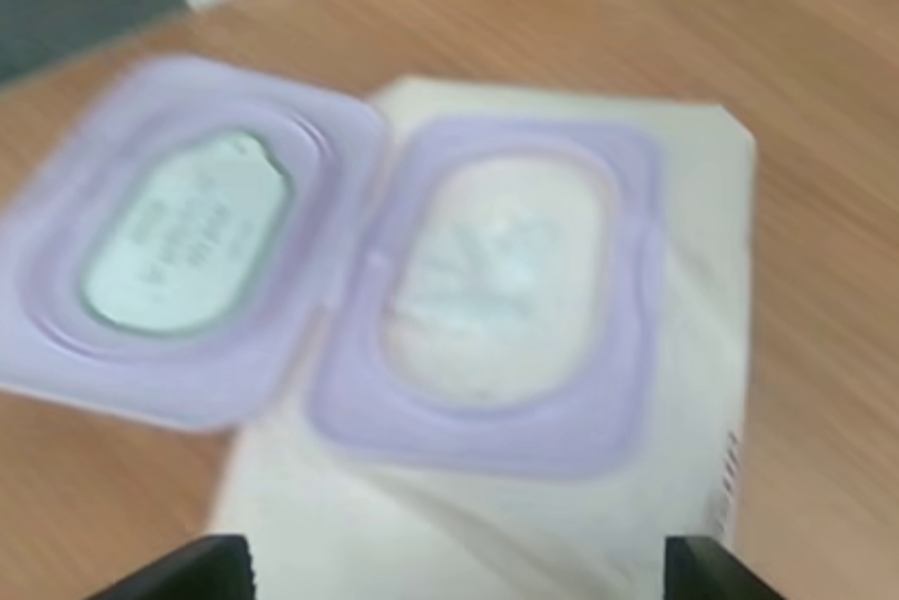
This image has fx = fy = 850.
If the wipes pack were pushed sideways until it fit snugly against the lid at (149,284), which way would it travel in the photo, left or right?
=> Left
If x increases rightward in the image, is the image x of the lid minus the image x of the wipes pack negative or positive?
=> Negative
